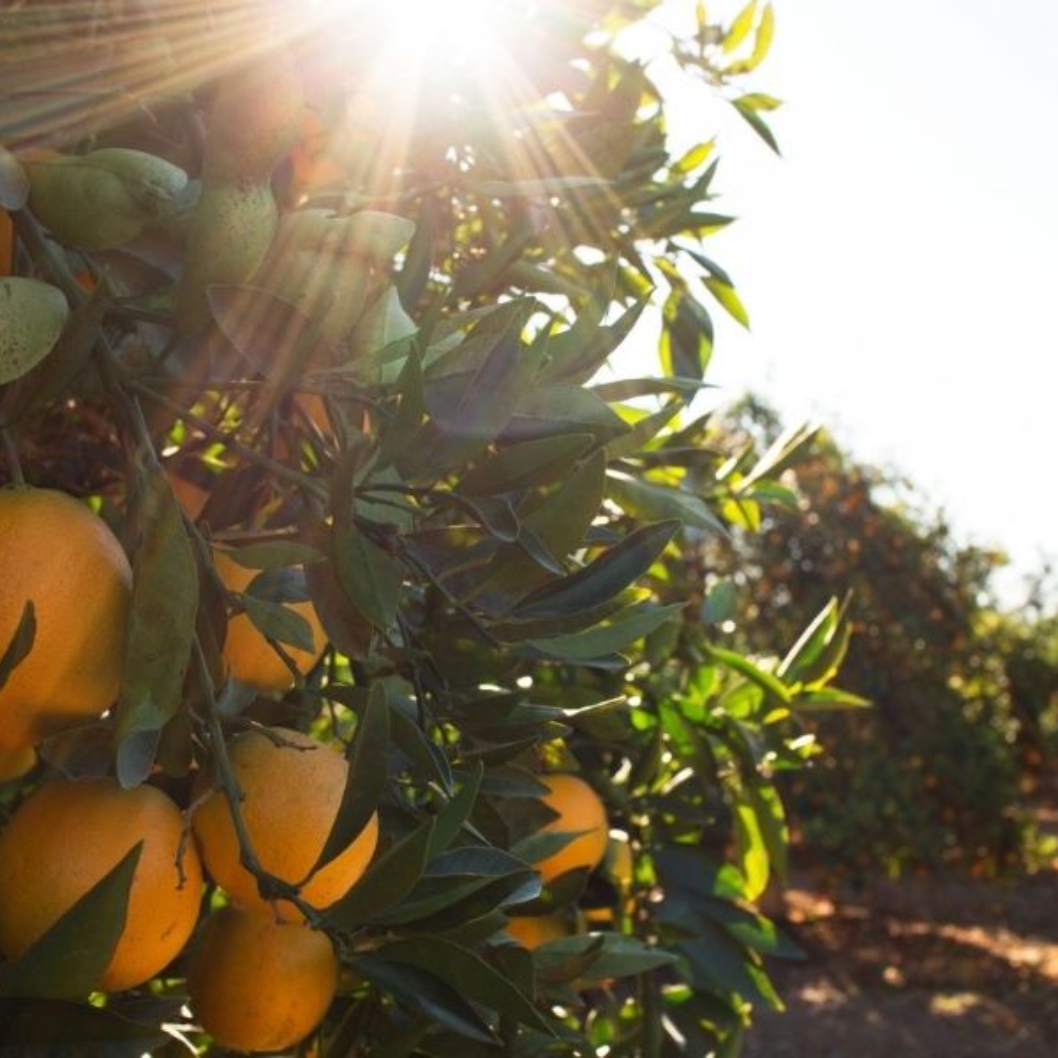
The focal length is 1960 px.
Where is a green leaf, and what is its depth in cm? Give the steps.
Location: (156, 616)
Edges: (134, 785), (163, 475)
Apparent size = √((163 − 134)² + (785 − 475)²) = 311 px
Real size ≈ 9.3 cm
Depth = focal length × real size / apparent size = 1960 × 9.3 / 311 = 58.6 cm
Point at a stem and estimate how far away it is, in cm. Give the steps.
Location: (238, 817)
Edges: (196, 651), (312, 926)
Apparent size = √((312 − 196)² + (926 − 651)²) = 298 px
Real size ≈ 9.2 cm
Depth = focal length × real size / apparent size = 1960 × 9.2 / 298 = 60.5 cm
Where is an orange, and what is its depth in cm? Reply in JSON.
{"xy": [62, 612], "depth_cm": 59.7}
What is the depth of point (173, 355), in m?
0.684
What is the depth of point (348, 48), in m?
0.782
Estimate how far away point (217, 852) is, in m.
0.660
